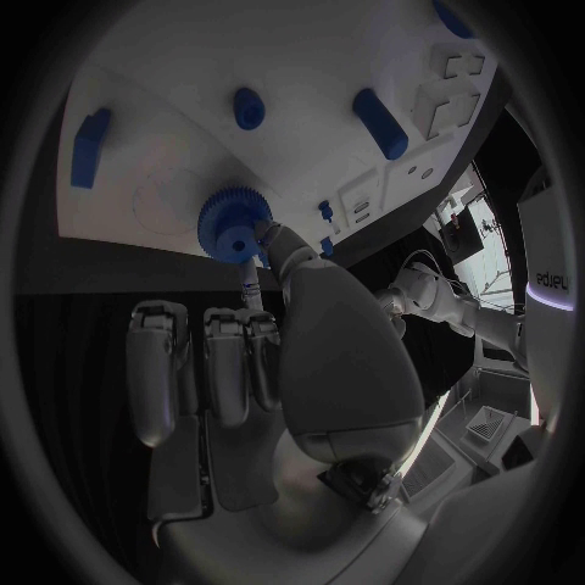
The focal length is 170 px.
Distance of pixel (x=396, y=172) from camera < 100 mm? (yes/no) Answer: no
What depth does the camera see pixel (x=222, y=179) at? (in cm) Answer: 10.4 cm
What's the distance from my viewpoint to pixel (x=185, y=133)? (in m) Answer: 0.063 m
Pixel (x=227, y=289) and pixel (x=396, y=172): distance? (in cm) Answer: 32.7 cm
